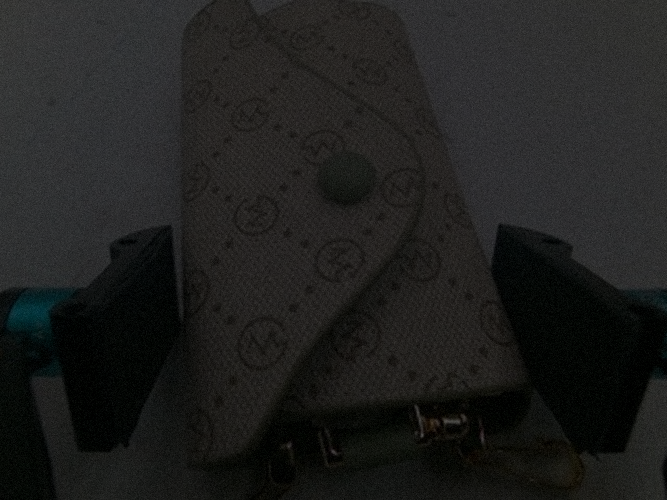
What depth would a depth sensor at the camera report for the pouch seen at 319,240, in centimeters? 7.8 cm
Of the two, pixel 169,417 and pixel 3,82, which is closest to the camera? Pixel 169,417
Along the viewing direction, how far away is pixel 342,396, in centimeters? 7.2 cm
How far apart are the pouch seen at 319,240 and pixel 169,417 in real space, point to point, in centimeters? 5.0 cm
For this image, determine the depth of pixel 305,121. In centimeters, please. 8.9 cm
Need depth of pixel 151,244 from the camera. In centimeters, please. 8.0 cm
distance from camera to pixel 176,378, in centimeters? 9.2 cm
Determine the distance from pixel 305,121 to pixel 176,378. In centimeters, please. 5.9 cm
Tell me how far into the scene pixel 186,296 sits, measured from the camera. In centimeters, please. 7.9 cm
